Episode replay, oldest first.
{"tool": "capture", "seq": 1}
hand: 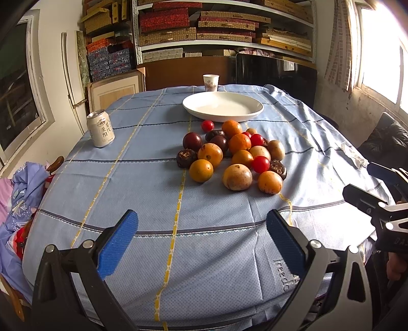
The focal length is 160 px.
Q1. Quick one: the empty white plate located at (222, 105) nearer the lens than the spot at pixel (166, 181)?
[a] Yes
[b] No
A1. b

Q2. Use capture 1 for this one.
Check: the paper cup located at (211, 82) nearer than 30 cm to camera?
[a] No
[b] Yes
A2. a

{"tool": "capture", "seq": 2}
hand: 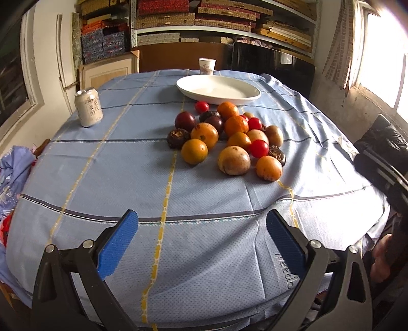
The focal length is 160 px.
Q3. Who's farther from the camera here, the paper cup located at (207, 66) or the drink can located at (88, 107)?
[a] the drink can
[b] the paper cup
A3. b

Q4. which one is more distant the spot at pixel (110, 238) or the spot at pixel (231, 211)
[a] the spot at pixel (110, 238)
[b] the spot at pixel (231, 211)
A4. b

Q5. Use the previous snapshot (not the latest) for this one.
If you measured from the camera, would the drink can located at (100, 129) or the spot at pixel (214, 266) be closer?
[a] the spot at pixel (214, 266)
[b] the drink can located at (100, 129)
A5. a

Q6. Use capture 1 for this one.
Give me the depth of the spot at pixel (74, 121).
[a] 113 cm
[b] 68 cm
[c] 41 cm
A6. a

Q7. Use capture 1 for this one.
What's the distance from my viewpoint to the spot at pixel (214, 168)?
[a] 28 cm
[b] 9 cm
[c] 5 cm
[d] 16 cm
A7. a

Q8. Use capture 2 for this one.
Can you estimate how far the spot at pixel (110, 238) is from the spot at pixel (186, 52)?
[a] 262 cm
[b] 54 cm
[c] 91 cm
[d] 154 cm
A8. d

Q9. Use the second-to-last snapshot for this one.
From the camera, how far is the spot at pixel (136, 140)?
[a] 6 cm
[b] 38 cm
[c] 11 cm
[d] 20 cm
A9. b

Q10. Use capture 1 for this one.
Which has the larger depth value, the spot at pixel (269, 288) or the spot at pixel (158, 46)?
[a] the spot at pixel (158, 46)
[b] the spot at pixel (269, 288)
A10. a

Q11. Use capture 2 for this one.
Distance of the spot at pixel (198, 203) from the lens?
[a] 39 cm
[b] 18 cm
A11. b

